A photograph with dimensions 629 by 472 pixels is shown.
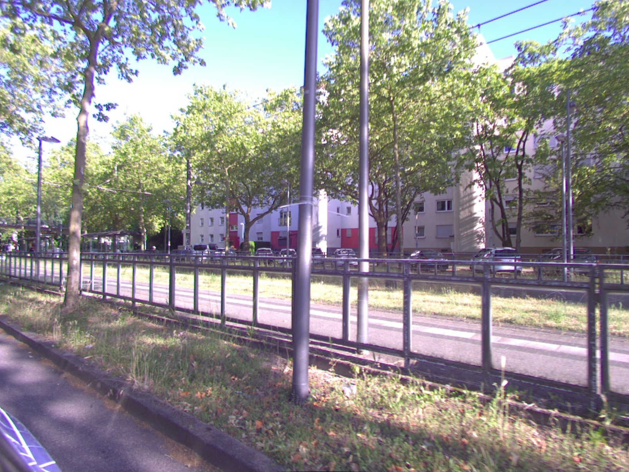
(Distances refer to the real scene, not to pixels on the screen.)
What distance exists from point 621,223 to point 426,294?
31801mm

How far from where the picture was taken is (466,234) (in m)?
37.2

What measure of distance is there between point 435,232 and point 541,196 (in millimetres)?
11751

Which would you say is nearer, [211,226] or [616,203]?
[616,203]

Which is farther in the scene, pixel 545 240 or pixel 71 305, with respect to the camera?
pixel 545 240

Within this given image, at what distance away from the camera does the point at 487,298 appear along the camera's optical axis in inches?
418

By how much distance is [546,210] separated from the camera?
31509mm

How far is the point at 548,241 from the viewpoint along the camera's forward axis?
36.5 metres

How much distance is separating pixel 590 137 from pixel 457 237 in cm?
1830

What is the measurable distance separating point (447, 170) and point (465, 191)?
17.2m

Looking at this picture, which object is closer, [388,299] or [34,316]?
[34,316]

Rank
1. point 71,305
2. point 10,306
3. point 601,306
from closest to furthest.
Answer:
point 71,305 < point 10,306 < point 601,306

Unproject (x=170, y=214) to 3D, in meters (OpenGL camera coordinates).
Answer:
(-19.26, 2.80, -53.34)

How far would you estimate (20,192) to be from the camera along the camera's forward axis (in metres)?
46.2

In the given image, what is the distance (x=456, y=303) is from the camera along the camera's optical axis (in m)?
9.09

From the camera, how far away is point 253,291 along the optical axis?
1264cm

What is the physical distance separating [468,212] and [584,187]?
13833 millimetres

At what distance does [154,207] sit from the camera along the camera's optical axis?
150 ft

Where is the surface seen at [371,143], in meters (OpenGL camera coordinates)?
(0.60, 0.94, -4.09)

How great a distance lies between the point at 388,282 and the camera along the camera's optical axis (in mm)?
13510

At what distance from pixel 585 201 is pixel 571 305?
26345mm

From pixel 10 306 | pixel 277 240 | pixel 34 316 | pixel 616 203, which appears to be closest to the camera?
pixel 34 316

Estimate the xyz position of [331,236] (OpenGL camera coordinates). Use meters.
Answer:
(2.18, -0.10, -48.95)
